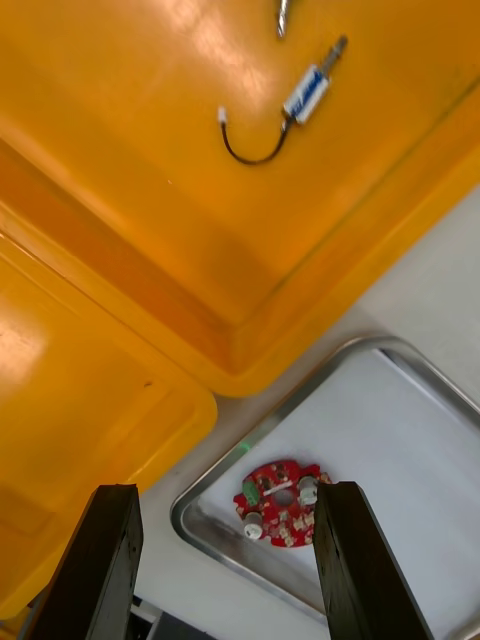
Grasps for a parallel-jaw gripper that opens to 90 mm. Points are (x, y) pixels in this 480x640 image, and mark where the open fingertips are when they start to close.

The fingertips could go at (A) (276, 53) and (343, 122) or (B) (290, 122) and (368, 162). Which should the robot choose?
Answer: A

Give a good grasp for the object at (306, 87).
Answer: [[285, 71], [332, 108]]

